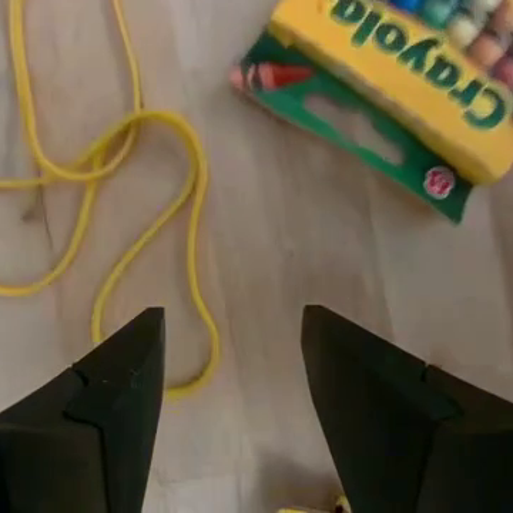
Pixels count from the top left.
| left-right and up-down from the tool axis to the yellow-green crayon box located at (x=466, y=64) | right by 0.054 metres / up by 0.060 metres |
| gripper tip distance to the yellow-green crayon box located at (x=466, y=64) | 0.085 metres |
